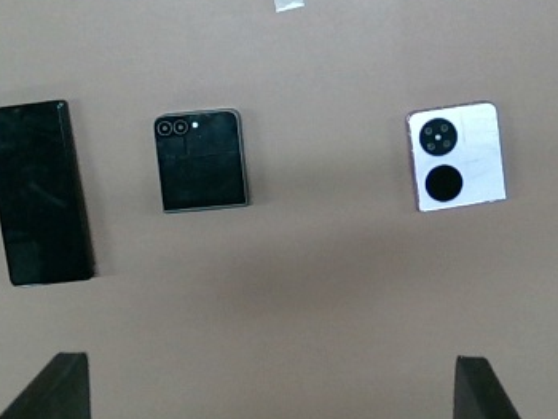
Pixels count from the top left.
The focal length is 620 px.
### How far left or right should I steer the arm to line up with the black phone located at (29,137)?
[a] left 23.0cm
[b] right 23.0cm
a

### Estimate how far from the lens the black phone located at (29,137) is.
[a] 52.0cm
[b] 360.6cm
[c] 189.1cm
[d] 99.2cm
a

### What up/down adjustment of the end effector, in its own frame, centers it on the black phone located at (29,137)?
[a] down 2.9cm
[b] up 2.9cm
b

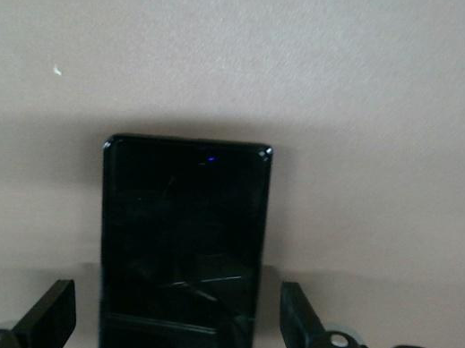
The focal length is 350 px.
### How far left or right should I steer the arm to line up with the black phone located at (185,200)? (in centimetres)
right 0.4cm

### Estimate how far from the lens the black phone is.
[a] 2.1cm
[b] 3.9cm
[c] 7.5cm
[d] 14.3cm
d

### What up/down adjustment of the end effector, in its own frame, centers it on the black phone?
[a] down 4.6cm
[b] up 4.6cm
b

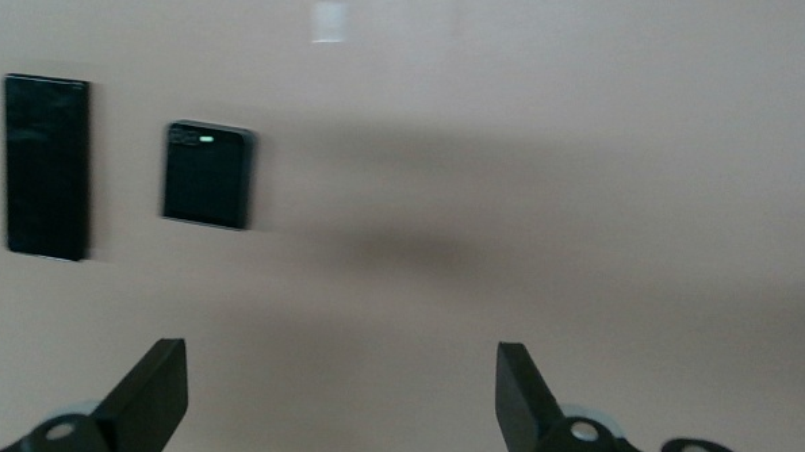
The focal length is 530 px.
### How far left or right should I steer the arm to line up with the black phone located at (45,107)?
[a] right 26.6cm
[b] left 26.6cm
b

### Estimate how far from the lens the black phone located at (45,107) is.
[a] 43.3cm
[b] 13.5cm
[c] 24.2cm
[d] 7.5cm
a

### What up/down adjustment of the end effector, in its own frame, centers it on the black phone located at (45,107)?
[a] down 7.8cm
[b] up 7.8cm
b

